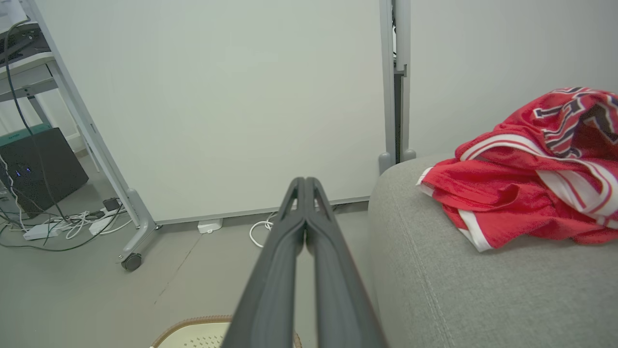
Prompt: Checking: how far is the point at (102, 237) from my camera right now?
Options: 91.3 in | 42.9 in
Response: 42.9 in

Prompt: Checking: how far is the point at (471, 76) from the point at (185, 248)?
Options: 66.9 in | 101.3 in | 44.2 in
Response: 44.2 in

Prompt: Work out how far the point at (546, 77) is from the camera's viewpoint.
Options: 46.7 in | 24.7 in | 13.0 in
Response: 24.7 in

Prompt: how far apart the point at (286, 139) and the point at (546, 77)
Options: 97.7 in | 30.5 in | 54.6 in | 17.1 in
Response: 30.5 in

Prompt: Please determine how far apart the point at (356, 244) and the point at (102, 237) are.
Options: 23.8 in | 46.3 in
Response: 46.3 in

Prompt: Camera-to-point at (356, 244) range?
Options: 20.4 in | 30.5 in
Response: 30.5 in

